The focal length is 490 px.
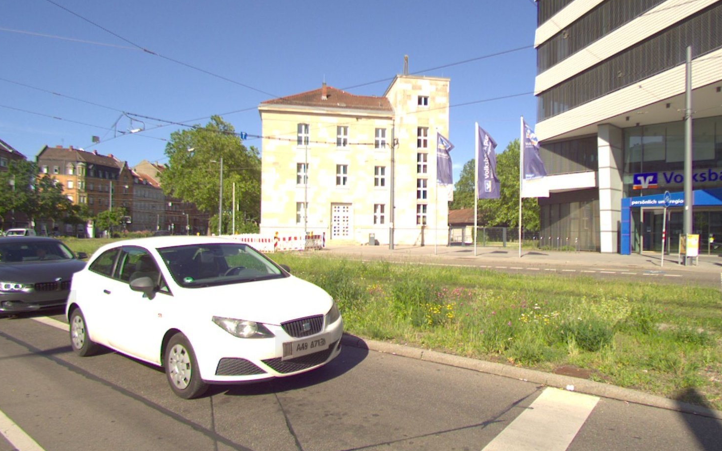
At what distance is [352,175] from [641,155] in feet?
79.9

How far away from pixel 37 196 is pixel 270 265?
87050mm

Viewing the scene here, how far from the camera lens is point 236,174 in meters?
71.0

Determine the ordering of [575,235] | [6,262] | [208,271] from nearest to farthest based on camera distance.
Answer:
[208,271] → [6,262] → [575,235]

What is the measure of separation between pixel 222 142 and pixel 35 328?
6316 cm

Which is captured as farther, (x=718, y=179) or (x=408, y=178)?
(x=408, y=178)

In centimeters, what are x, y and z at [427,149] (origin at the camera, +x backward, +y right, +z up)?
(-4609, 624, 693)

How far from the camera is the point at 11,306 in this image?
875cm

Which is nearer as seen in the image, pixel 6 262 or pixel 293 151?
pixel 6 262

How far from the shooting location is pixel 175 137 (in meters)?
72.0

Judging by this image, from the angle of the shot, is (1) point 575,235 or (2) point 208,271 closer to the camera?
(2) point 208,271

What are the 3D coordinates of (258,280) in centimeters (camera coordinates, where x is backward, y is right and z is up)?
(-514, -105, -55)

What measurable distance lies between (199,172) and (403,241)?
36.9 m

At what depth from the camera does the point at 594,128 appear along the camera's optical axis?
106 ft

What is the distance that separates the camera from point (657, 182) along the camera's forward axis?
3050cm

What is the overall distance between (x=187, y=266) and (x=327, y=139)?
131 feet

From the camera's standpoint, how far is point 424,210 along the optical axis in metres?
46.1

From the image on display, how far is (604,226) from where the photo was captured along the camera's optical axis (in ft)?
103

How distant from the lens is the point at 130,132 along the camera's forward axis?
71.4 ft

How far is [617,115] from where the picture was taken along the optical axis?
2881 cm

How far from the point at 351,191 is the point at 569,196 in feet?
62.8

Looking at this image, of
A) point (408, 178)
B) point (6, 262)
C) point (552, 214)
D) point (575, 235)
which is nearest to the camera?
point (6, 262)

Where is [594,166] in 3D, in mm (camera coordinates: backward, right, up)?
(-33893, 16487, 4048)
